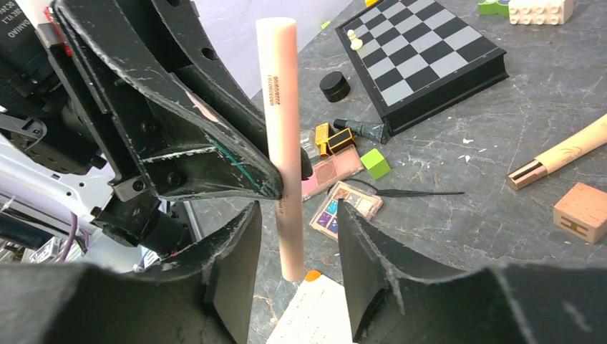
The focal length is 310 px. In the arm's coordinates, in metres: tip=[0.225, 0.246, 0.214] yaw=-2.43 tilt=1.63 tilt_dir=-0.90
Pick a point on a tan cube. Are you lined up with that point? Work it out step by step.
Tan cube: at (580, 209)
Spot straight below the gripper: (298, 207)
Error right in the image: about 0.150 m
Error up in the image: about 0.050 m
Image right, in the arm's axes = (cos(yaw), sin(yaw)) = (cos(-2.43), sin(-2.43)) = (-0.757, -0.653)
Image up, in the arm's axes = (-sin(yaw), cos(yaw)) = (0.653, -0.757)
Move = error right * image right + error up * image up = 0.150 * (-0.757, -0.653) + 0.050 * (0.653, -0.757) = (-0.081, -0.136) m
New position = tip + move = (0.225, 0.246) + (-0.081, -0.136) = (0.144, 0.110) m
Length of the move = sqrt((-0.081)^2 + (-0.136)^2) = 0.158 m
Lined up (within 0.02 m)? 0.158 >= 0.02, so no
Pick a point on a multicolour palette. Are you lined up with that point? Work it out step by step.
Multicolour palette: at (367, 202)
Spot straight below the gripper: (298, 207)
Error right in the image: about -0.020 m (measured parallel to the ground, though from here the point appears right of the landing spot)
Error up in the image: about 0.139 m
Image right, in the arm's axes = (cos(yaw), sin(yaw)) = (cos(-2.43), sin(-2.43)) = (-0.757, -0.653)
Image up, in the arm's axes = (-sin(yaw), cos(yaw)) = (0.653, -0.757)
Move = error right * image right + error up * image up = -0.020 * (-0.757, -0.653) + 0.139 * (0.653, -0.757) = (0.106, -0.092) m
New position = tip + move = (0.225, 0.246) + (0.106, -0.092) = (0.331, 0.154) m
Length of the move = sqrt(0.106^2 + (-0.092)^2) = 0.140 m
Lined up (within 0.02 m)? 0.140 >= 0.02, so no
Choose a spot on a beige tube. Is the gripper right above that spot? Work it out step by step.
Beige tube: at (277, 29)
Spot straight below the gripper: (298, 207)
Error right in the image: about 0.036 m (measured parallel to the ground, though from here the point appears left of the landing spot)
Error up in the image: about 0.007 m
Image right, in the arm's axes = (cos(yaw), sin(yaw)) = (cos(-2.43), sin(-2.43)) = (-0.757, -0.653)
Image up, in the arm's axes = (-sin(yaw), cos(yaw)) = (0.653, -0.757)
Move = error right * image right + error up * image up = 0.036 * (-0.757, -0.653) + 0.007 * (0.653, -0.757) = (-0.023, -0.029) m
New position = tip + move = (0.225, 0.246) + (-0.023, -0.029) = (0.202, 0.217) m
Length of the move = sqrt((-0.023)^2 + (-0.029)^2) = 0.037 m
Lined up (within 0.02 m)? 0.037 >= 0.02, so no
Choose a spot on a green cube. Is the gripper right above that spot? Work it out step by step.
Green cube: at (374, 161)
Spot straight below the gripper: (298, 207)
Error right in the image: about 0.002 m
Error up in the image: about 0.182 m
Image right, in the arm's axes = (cos(yaw), sin(yaw)) = (cos(-2.43), sin(-2.43)) = (-0.757, -0.653)
Image up, in the arm's axes = (-sin(yaw), cos(yaw)) = (0.653, -0.757)
Move = error right * image right + error up * image up = 0.002 * (-0.757, -0.653) + 0.182 * (0.653, -0.757) = (0.117, -0.139) m
New position = tip + move = (0.225, 0.246) + (0.117, -0.139) = (0.342, 0.107) m
Length of the move = sqrt(0.117^2 + (-0.139)^2) = 0.182 m
Lined up (within 0.02 m)? 0.182 >= 0.02, so no
